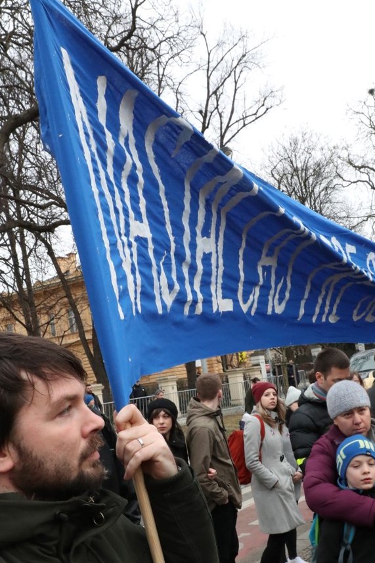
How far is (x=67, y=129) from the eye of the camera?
2.13 meters

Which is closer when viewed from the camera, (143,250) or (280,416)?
(143,250)

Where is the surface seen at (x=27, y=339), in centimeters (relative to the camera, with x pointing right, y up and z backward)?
(-38, -14, -157)

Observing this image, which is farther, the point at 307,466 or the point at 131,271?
the point at 307,466

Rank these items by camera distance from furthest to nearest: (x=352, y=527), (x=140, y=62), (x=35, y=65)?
(x=140, y=62), (x=352, y=527), (x=35, y=65)

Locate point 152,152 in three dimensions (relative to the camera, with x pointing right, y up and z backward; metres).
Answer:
(-0.13, 0.50, -2.60)

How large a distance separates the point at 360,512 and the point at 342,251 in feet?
4.55

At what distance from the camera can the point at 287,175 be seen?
1412 inches

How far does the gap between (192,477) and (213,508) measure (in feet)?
12.0

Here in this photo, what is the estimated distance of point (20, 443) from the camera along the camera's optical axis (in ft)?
4.63

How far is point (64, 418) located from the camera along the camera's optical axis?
1470 mm

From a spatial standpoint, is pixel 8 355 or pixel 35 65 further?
pixel 35 65

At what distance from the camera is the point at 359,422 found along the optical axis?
10.5 feet

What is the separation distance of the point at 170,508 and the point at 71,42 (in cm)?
160

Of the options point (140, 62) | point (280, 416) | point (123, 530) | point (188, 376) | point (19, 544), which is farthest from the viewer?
point (188, 376)

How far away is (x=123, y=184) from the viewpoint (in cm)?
242

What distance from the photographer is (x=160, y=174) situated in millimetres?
2631

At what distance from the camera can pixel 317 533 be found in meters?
3.11

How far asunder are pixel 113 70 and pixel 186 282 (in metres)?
0.84

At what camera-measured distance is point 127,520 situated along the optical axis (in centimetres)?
185

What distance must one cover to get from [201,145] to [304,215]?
1.10 meters

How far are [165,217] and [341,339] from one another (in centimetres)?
139

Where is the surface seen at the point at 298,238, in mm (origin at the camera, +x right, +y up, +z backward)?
(545, 206, -3240)
